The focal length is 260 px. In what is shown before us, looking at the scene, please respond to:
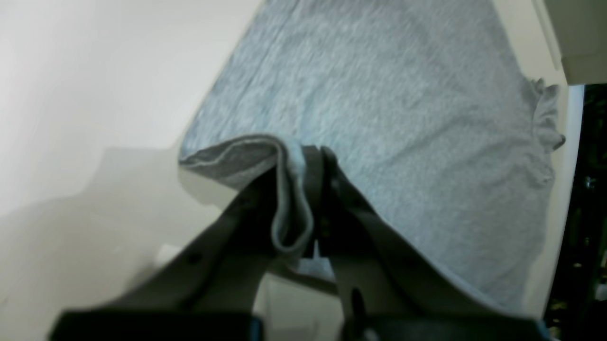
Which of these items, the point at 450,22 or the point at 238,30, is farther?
the point at 450,22

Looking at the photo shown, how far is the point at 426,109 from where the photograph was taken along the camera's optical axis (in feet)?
0.96

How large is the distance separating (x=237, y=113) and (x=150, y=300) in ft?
0.52

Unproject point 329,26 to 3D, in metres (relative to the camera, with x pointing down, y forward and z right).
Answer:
(-0.132, 0.230, 0.018)

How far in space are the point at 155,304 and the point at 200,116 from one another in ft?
0.51

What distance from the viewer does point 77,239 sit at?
0.15 meters

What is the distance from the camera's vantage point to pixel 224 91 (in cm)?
19.1

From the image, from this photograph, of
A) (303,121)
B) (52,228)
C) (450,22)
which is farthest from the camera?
(450,22)

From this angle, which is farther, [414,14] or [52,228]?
[414,14]

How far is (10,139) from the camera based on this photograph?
13.9 cm

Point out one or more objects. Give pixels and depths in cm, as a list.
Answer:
- shirt (380, 118): 25.9 cm

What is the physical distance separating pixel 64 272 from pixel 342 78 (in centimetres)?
24.4

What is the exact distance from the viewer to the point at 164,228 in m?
0.18

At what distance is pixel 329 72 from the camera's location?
0.23 meters

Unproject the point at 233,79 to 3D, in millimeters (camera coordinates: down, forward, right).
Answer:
(-70, 193, -57)

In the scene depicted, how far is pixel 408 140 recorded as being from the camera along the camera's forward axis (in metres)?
0.28

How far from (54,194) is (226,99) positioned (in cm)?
11.9

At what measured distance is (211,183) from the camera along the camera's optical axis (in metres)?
0.19
